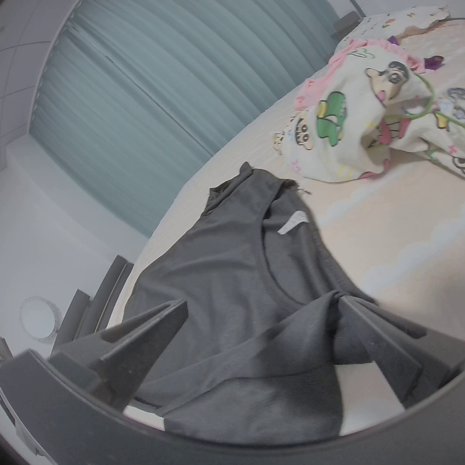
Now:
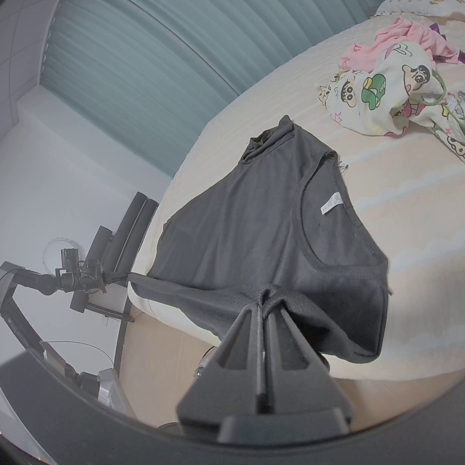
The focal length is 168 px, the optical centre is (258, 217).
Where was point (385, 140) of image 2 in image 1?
[362, 185]
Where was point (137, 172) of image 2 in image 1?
[117, 234]
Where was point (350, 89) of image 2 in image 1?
[304, 127]
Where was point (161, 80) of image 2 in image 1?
[140, 142]
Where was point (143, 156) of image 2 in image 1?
[124, 218]
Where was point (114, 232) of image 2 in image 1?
[92, 296]
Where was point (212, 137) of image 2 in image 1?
[183, 200]
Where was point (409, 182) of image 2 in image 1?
[411, 248]
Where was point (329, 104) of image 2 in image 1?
[284, 152]
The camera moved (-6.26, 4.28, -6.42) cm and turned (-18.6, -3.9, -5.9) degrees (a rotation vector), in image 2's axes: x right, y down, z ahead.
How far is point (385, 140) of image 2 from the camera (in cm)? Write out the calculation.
In image 1: (362, 185)
Lens distortion: too large to triangulate
Estimated depth ≈ 19.1 cm
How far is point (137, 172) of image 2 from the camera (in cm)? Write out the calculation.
In image 1: (117, 234)
Lens distortion: too large to triangulate
Estimated depth ≈ 201.1 cm
